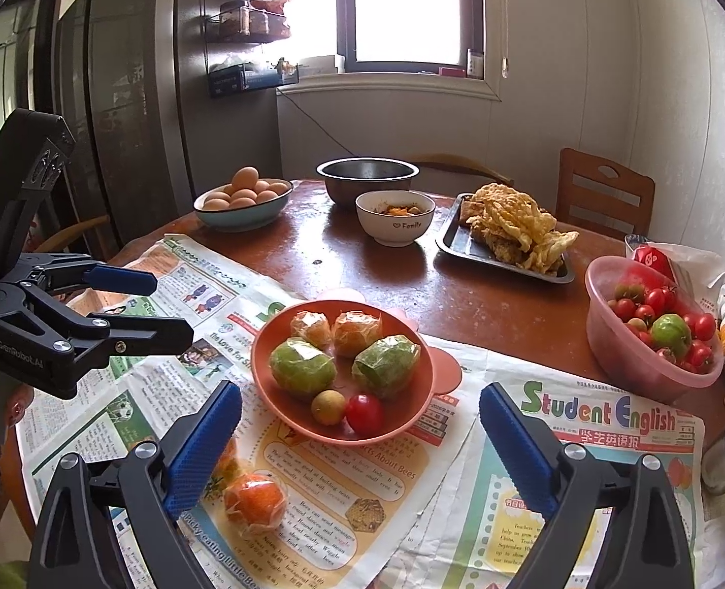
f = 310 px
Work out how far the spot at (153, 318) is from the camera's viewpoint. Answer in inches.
I'd estimate 4.7 in.

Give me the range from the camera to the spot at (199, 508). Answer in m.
Around 0.154 m.

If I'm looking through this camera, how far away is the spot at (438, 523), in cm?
I'd estimate 15.5 cm.

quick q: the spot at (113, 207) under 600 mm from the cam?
No

